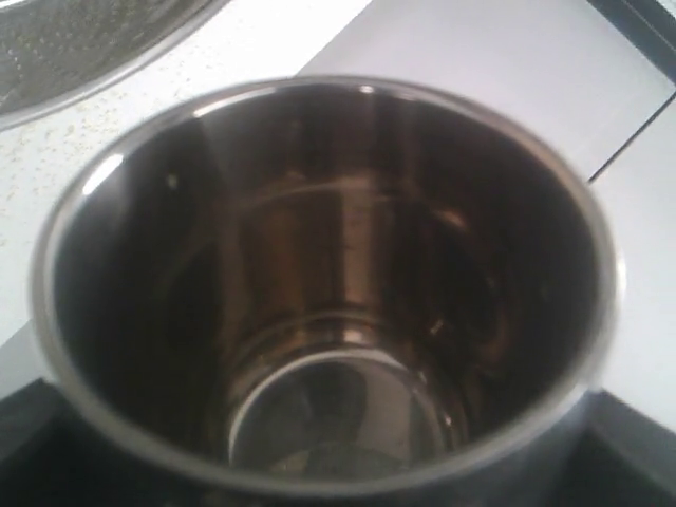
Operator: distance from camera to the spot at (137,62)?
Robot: Roughly 18.2 cm
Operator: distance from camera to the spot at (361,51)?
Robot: Roughly 93.7 cm
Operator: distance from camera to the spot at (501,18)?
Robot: Roughly 97.4 cm
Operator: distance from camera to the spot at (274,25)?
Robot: Roughly 35.8 cm
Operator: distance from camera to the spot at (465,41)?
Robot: Roughly 95.7 cm
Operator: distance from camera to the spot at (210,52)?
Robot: Roughly 31.4 cm
